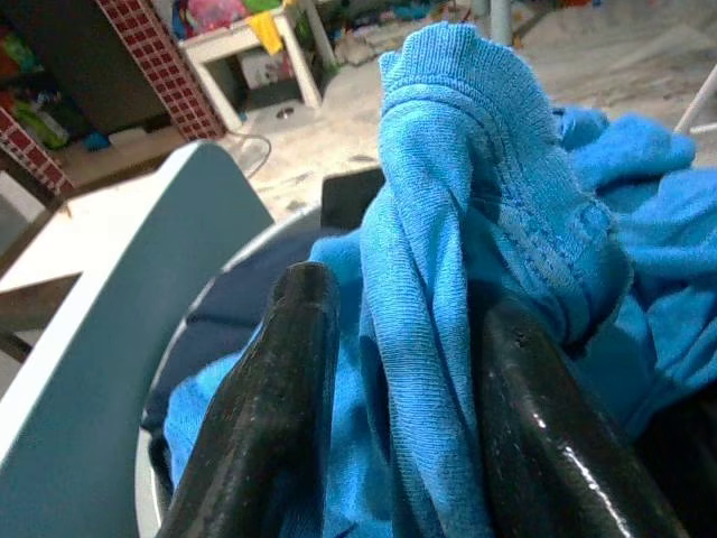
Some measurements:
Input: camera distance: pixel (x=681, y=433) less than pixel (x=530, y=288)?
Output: No
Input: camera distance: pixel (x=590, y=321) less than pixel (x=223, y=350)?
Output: Yes
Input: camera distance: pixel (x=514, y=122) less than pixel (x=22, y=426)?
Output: Yes
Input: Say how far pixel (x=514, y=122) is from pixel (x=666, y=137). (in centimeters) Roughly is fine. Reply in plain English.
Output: The distance is about 19 centimeters.
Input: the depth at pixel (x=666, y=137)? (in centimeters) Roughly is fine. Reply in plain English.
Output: It's roughly 24 centimeters from the lens.
